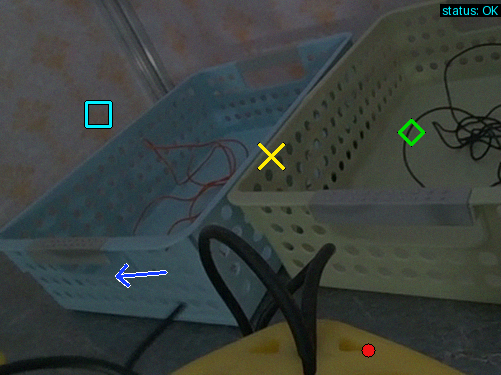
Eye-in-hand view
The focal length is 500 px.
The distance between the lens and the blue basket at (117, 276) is 33.5 cm.
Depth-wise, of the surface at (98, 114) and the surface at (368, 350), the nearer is the surface at (368, 350).
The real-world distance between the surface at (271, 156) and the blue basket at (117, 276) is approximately 12.6 cm.
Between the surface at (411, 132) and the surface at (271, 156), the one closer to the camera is the surface at (271, 156).
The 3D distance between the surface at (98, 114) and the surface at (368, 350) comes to 75.7 cm.
